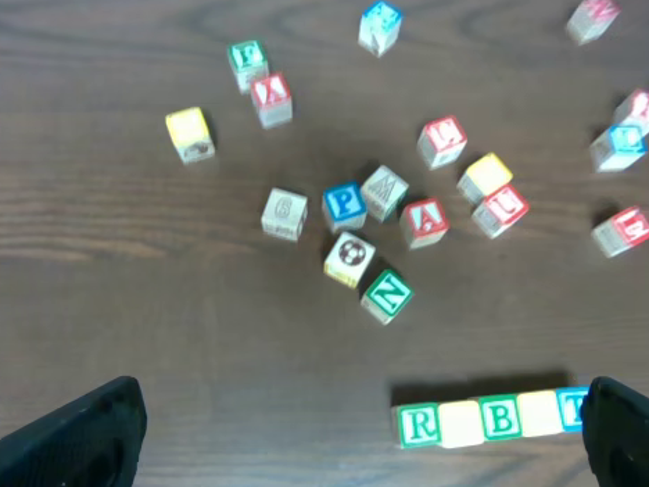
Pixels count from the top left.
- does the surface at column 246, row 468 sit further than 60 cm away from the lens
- no
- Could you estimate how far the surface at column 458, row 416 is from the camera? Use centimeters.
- The surface at column 458, row 416 sits about 31.7 cm away.
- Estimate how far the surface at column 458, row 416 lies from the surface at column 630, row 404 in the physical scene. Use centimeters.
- Close to 26.3 cm.
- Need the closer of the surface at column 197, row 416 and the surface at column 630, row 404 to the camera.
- Going with the surface at column 630, row 404.
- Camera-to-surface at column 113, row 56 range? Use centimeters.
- It's 45.2 cm away.
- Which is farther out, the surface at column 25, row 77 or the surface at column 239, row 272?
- Looks like the surface at column 25, row 77.
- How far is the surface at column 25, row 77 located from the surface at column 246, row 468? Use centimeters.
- It comes to 40.4 cm.
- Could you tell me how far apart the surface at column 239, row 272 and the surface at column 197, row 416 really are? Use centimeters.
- roughly 11.5 cm
